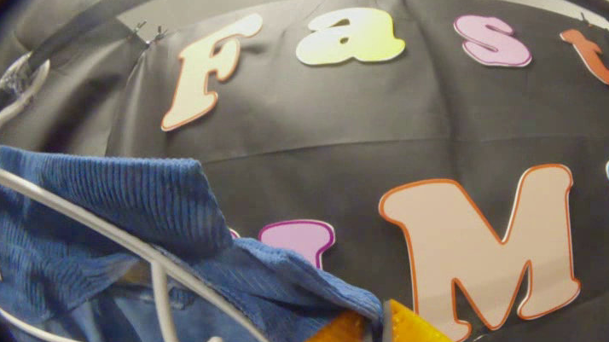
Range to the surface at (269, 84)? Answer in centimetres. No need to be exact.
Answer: About 54 cm.
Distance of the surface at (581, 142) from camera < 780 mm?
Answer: Yep.
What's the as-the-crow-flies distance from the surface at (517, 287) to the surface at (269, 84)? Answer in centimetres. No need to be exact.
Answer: About 63 cm apart.
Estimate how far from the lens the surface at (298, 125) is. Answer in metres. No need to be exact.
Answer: That's 0.48 m.
